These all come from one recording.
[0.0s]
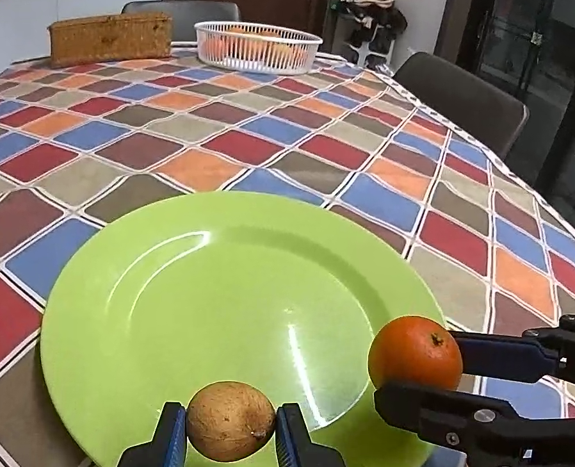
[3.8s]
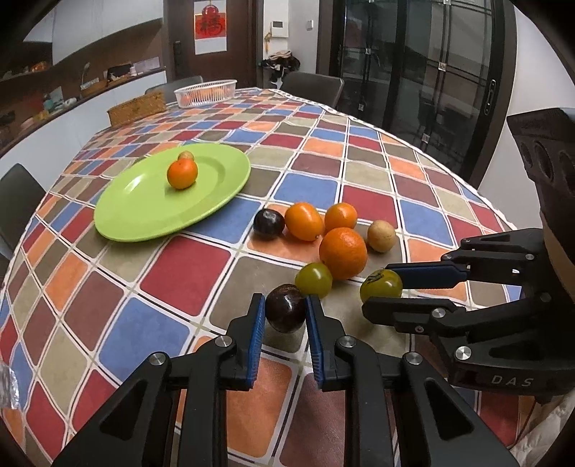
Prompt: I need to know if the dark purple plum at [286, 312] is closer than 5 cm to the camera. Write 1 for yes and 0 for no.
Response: 0

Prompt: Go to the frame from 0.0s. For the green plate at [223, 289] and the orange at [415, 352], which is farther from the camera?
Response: green plate

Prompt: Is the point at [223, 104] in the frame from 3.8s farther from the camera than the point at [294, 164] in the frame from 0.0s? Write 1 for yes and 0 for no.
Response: 1

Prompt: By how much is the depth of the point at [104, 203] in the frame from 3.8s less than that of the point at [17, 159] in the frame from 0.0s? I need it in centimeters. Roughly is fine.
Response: 12

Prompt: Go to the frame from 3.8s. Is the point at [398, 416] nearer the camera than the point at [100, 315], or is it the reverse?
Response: point at [398, 416]

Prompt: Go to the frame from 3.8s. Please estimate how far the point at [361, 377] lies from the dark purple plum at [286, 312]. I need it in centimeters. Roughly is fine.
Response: 6

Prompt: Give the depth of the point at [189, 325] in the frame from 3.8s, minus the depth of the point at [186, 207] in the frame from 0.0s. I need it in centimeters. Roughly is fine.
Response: -12

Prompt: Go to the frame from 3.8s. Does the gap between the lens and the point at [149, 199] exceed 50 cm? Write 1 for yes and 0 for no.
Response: 0

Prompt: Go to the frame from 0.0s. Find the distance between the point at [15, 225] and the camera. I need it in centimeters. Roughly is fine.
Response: 25

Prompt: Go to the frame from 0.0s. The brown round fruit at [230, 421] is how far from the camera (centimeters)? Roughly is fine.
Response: 10

